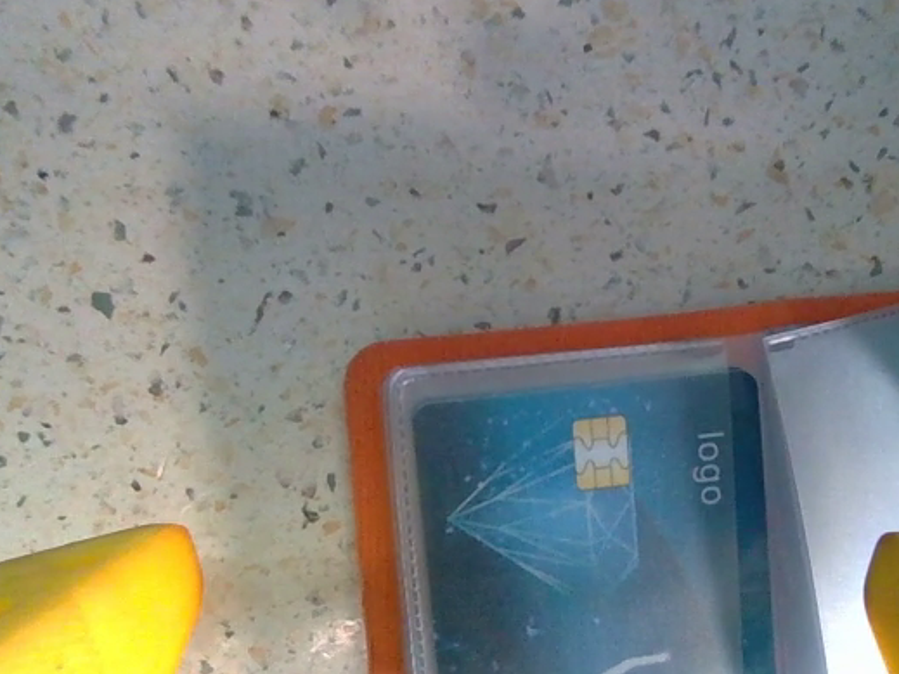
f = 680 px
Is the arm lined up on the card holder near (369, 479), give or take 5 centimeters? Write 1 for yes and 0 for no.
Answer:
1
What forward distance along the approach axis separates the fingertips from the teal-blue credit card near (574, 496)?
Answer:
1.9 centimeters
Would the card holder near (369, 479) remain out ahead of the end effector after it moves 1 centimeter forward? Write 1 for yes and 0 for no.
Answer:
1
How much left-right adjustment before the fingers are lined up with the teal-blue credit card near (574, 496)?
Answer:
0.7 centimeters to the right
